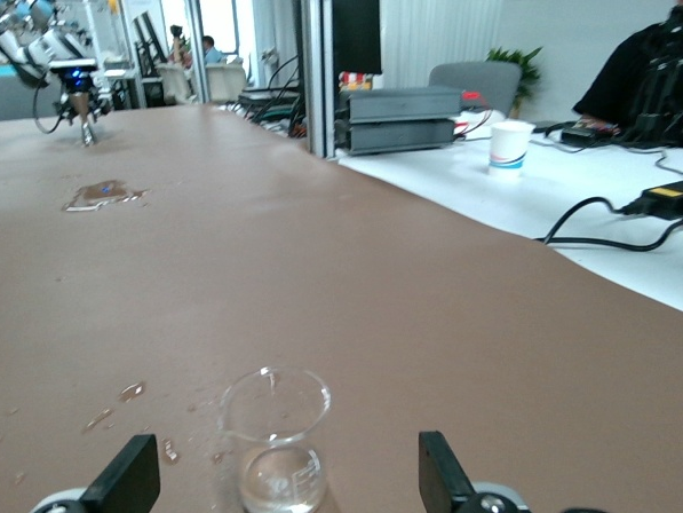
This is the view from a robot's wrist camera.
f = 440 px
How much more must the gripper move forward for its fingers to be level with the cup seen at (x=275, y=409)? 114mm
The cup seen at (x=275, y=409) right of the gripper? no
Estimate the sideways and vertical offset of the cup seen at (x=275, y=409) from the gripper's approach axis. 16mm to the left / 38mm down
